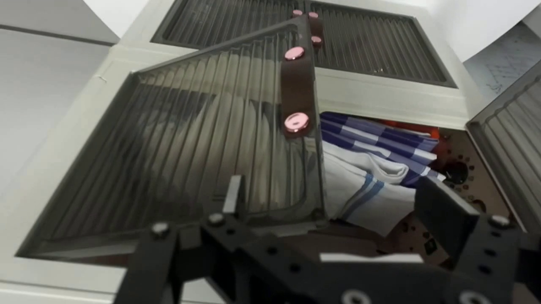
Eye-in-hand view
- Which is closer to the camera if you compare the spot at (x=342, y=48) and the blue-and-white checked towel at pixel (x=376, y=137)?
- the blue-and-white checked towel at pixel (x=376, y=137)
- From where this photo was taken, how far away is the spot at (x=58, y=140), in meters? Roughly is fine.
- 0.26m
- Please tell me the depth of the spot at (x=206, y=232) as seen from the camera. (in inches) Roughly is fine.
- 4in
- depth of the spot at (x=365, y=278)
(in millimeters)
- 88mm
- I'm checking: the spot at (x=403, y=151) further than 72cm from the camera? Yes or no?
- no
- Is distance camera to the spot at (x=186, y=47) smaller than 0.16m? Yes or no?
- no
